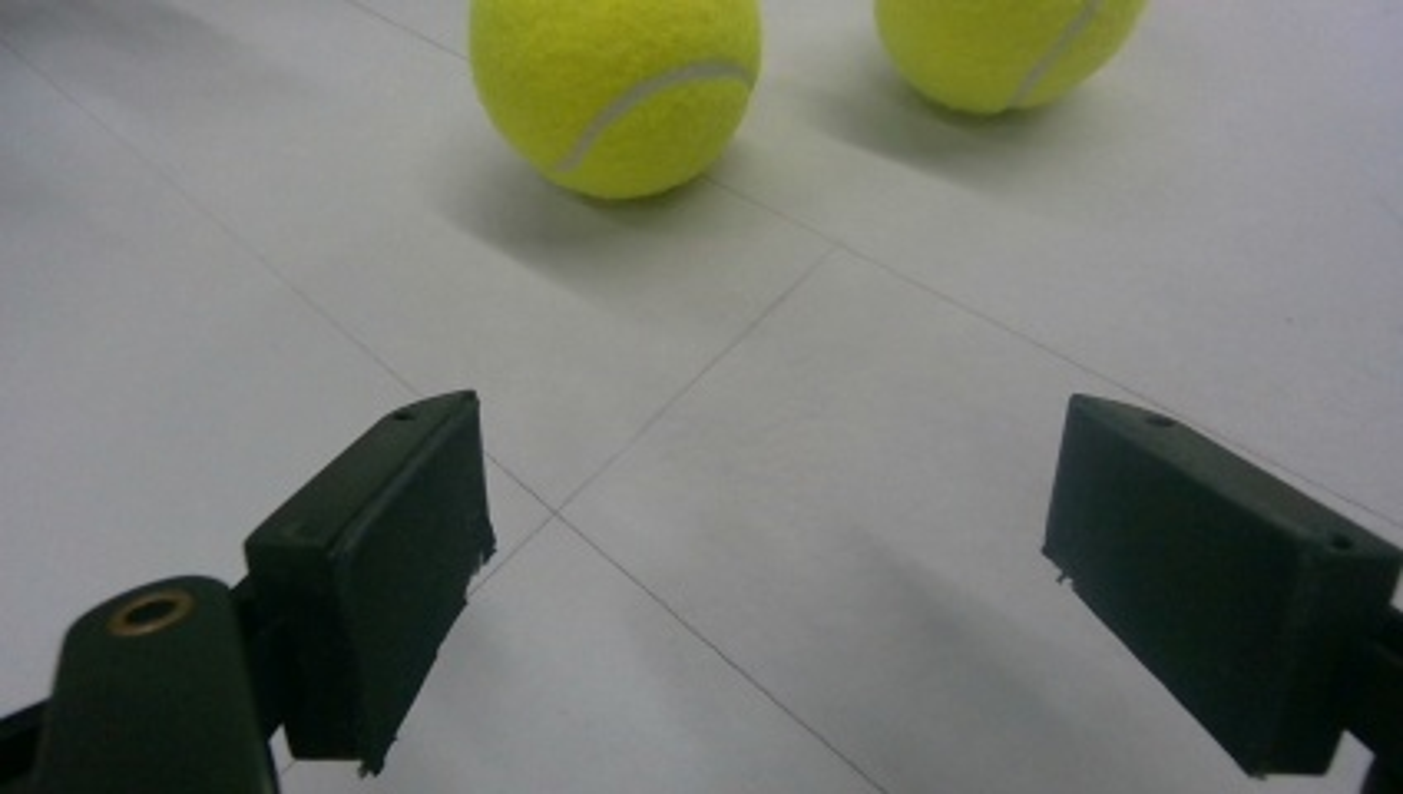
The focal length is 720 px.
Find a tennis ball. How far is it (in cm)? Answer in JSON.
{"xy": [617, 77], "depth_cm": 14.2}
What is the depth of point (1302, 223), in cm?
17.1
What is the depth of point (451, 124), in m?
0.211
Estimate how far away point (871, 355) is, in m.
0.154
